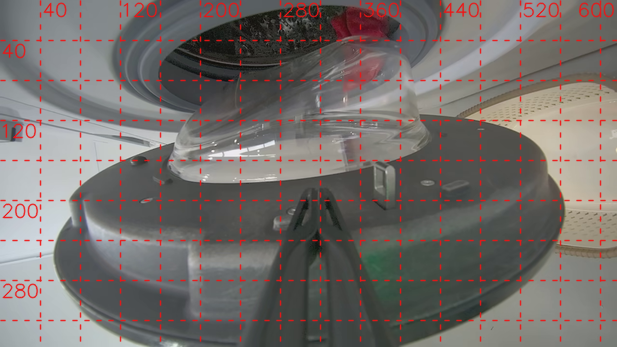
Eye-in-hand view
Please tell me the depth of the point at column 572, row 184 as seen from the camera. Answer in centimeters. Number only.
35.2
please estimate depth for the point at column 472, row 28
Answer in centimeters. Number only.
20.1
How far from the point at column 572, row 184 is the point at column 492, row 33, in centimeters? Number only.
31.9
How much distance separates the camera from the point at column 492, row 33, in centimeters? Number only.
20.4
